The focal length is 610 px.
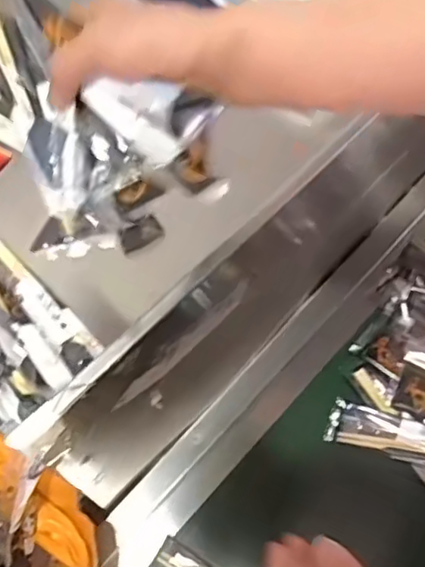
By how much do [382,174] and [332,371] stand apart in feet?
0.962

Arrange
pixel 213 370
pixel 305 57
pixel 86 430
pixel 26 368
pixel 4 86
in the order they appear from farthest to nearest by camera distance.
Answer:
pixel 213 370
pixel 86 430
pixel 26 368
pixel 4 86
pixel 305 57

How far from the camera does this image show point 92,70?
37.6 centimetres

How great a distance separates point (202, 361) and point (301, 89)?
42.9cm

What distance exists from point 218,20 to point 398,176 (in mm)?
563

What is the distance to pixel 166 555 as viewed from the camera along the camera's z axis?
611 millimetres

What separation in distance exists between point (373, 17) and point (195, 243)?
41.5cm

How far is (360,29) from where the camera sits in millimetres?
345

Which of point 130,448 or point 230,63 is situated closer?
point 230,63

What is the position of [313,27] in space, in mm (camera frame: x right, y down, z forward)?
(54, -136, 345)

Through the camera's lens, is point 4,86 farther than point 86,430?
No

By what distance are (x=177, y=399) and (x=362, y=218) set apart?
0.361 metres

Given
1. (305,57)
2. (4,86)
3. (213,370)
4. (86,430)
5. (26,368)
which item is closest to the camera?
(305,57)

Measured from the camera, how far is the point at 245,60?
1.175 ft

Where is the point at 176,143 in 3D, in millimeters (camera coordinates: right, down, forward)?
(-22, -82, 373)

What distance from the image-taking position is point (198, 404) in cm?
71.9

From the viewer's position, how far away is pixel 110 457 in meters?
0.663

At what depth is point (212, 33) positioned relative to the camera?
34.9 centimetres

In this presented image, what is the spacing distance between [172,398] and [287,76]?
17.38 inches

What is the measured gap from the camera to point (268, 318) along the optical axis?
768mm

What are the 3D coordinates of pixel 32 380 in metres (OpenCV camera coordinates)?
(-0.169, 0.092, 0.560)

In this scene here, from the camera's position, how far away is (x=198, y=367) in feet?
2.428

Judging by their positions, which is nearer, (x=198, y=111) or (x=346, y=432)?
(x=198, y=111)
